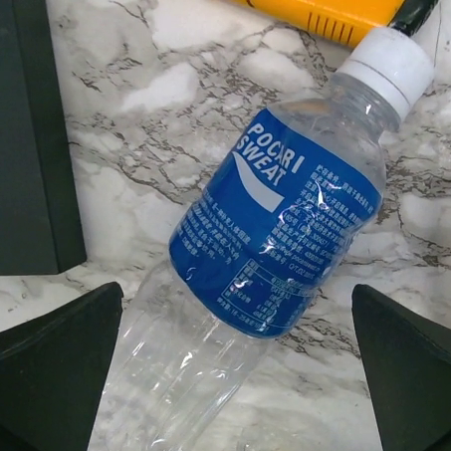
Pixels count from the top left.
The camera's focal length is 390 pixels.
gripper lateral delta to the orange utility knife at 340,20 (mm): 41 to the right
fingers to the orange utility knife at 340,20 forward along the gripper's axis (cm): 8.3
